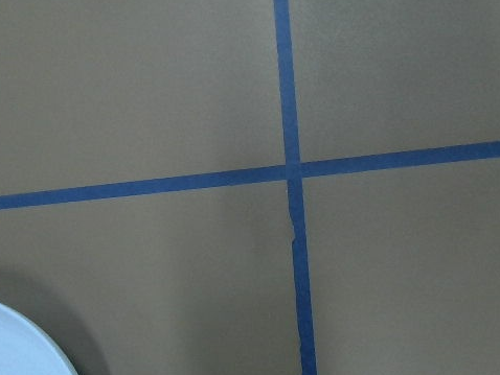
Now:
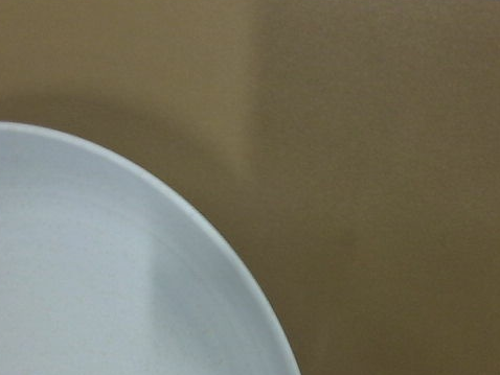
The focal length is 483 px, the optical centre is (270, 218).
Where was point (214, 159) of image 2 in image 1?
[21, 291]
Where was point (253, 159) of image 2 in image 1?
[38, 288]
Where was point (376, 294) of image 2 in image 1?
[104, 348]
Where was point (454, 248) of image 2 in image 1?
[136, 318]
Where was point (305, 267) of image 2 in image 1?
[69, 340]
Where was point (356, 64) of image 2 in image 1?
[79, 234]
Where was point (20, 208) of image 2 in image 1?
out of view
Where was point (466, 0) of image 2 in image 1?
[122, 198]
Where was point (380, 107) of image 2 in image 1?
[92, 253]
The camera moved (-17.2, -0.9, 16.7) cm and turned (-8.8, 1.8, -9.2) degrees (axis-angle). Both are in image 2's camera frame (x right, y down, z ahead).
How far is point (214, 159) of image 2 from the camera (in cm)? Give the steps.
In image 1: (21, 291)
Lens distortion: small
With the camera's turn undone = (21, 291) rotated by (8.8, -1.8, 9.2) degrees = (0, 175)
Shift in x = 0 - 214 = -214 px
Pixels from centre = 0 - 270 = -270 px
Depth = (focal length * move right - pixels from centre * move ahead) / shift = (483 * (-17.2) - (-270) * 16.7) / (-214) = (-8307.6 - (-4509)) / (-214) = -3798.6 / (-214) = 17.8 cm
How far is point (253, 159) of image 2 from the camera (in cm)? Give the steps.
In image 1: (38, 288)
Lens distortion: small
With the camera's turn undone = (38, 288) rotated by (8.8, -1.8, 9.2) degrees = (18, 175)
Shift in x = 18 - 253 = -235 px
Pixels from centre = 18 - 270 = -252 px
Depth = (focal length * move right - pixels from centre * move ahead) / shift = (483 * (-17.2) - (-252) * 16.7) / (-235) = (-8307.6 - (-4208.4)) / (-235) = -4099.2 / (-235) = 17.4 cm
